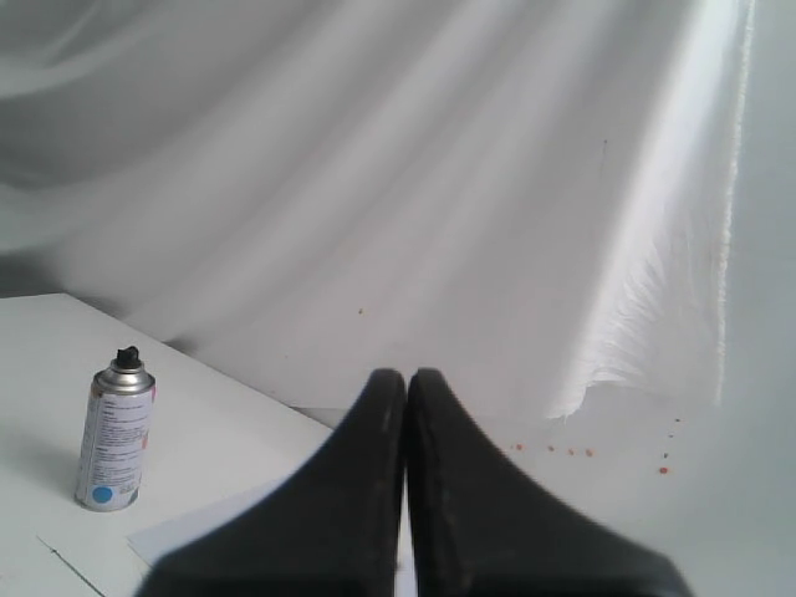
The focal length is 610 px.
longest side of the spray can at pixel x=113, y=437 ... 17.1cm
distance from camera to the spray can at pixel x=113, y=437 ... 59.5cm
